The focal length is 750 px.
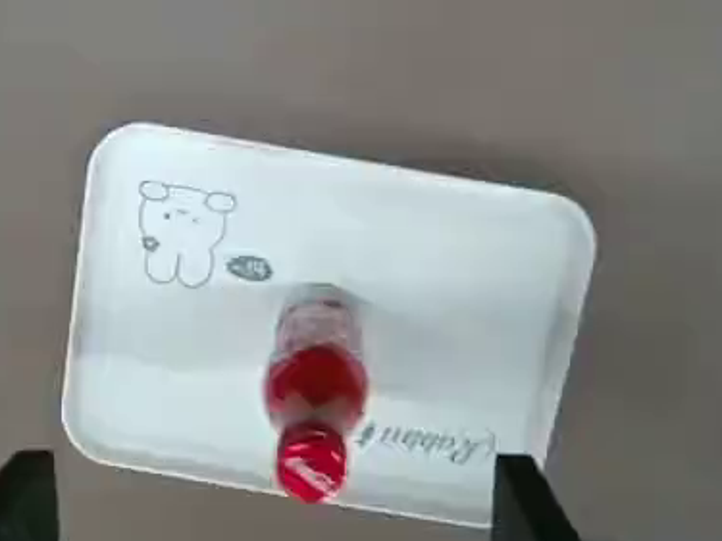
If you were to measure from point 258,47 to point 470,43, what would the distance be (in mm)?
125

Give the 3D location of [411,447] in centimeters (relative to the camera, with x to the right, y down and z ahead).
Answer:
(3.2, 11.4, 49.3)

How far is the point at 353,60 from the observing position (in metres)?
0.43

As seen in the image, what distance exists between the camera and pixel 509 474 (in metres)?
0.14

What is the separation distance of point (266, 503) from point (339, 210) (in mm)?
202

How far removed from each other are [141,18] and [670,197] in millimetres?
335

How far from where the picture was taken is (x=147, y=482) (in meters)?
0.49

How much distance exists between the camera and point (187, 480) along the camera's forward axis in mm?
495

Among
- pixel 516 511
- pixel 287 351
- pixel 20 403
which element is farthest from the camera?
pixel 20 403

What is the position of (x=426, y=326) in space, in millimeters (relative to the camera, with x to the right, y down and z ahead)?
(40, 34, 473)

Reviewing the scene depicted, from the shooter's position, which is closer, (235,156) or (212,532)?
(235,156)

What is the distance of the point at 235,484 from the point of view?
1.624 feet

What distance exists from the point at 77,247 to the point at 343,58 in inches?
7.91

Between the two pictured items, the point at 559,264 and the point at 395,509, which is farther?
the point at 395,509

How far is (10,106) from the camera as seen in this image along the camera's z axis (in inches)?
17.11

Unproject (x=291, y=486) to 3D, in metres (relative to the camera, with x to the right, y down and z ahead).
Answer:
(-0.027, 0.084, 0.295)

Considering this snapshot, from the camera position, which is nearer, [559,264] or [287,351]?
[287,351]

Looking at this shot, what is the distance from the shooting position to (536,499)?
0.407 feet

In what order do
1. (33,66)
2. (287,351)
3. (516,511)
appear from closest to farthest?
(516,511), (287,351), (33,66)

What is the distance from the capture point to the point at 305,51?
43.3 centimetres

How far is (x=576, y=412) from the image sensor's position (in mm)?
492

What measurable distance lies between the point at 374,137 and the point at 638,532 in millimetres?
314

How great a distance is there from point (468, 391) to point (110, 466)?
0.24 meters
